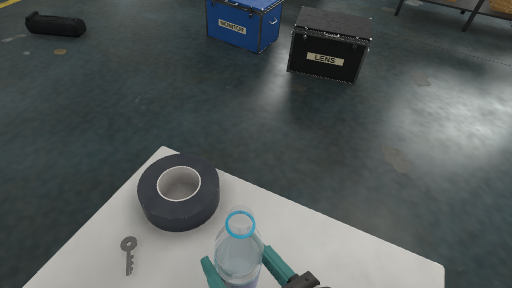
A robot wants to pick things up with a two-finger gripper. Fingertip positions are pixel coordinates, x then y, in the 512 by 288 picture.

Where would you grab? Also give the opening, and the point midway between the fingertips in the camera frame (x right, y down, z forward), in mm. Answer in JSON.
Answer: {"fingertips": [[134, 203], [167, 195]], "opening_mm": 60, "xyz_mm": [-197, 105, 556]}

